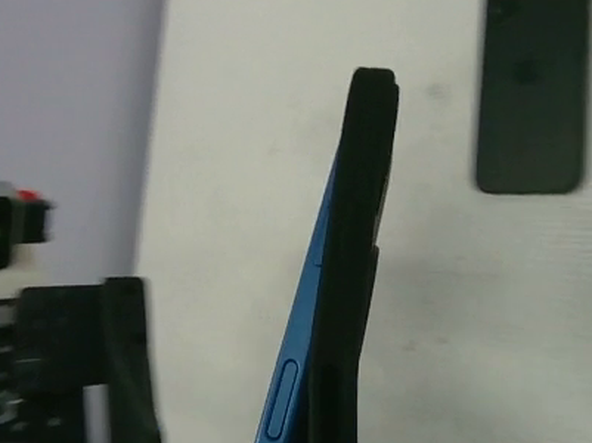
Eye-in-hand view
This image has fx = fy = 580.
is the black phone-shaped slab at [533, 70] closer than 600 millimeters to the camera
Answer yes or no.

Yes

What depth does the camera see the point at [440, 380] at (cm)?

Approximately 38.2 centimeters

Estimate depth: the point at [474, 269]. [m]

Approximately 0.350 meters

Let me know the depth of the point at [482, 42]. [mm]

Approximately 327 millimeters

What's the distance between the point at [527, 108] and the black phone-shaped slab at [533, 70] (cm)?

Approximately 2.1 centimeters

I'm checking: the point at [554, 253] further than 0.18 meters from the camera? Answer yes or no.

Yes

